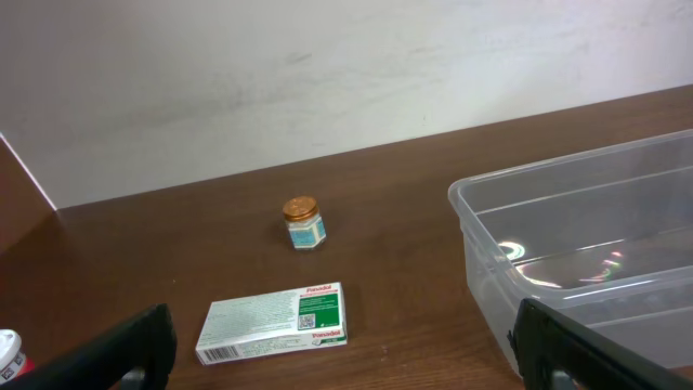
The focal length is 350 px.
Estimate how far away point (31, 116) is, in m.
0.591
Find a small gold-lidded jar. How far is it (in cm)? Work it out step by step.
Position in the image: (301, 211)
Edge pixels: (297, 197), (311, 248)
Apparent size = √((311 - 297)² + (248 - 197)²) = 53 px
True size ≈ 6.1 cm
Distance from the camera = focal length × true size / apparent size = 350 × 6.1 / 53 = 40.3 cm
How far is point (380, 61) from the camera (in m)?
0.566
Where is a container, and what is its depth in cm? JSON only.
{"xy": [576, 221], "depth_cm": 32.2}
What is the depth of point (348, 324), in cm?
30.8
